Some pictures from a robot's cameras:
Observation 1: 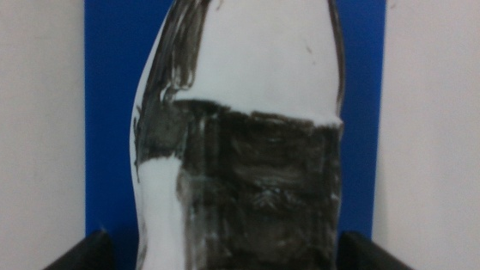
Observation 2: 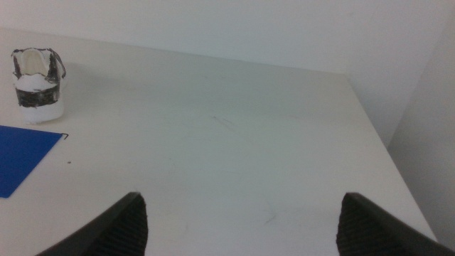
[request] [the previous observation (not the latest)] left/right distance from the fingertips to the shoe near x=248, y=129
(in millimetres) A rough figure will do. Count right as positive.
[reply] +3
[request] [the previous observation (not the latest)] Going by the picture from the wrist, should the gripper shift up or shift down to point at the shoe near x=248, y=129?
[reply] up
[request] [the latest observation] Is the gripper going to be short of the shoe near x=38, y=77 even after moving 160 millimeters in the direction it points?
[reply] yes
